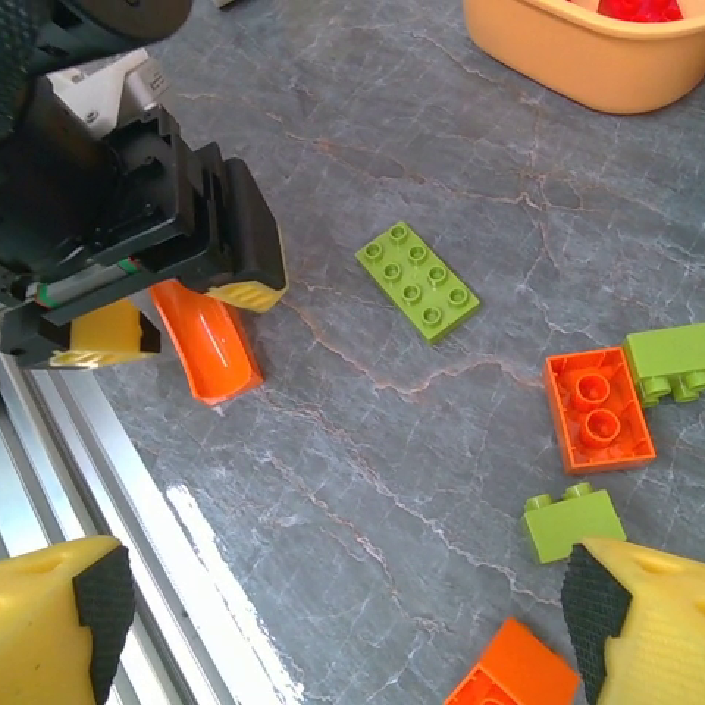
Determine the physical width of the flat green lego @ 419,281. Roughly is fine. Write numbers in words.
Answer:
thirty-three millimetres
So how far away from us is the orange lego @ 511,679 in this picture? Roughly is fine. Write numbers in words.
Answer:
one hundred ninety-eight millimetres
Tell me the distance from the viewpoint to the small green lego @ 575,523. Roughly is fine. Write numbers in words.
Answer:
two hundred ten millimetres
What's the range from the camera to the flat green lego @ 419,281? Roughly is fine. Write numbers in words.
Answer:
two hundred eighty-six millimetres
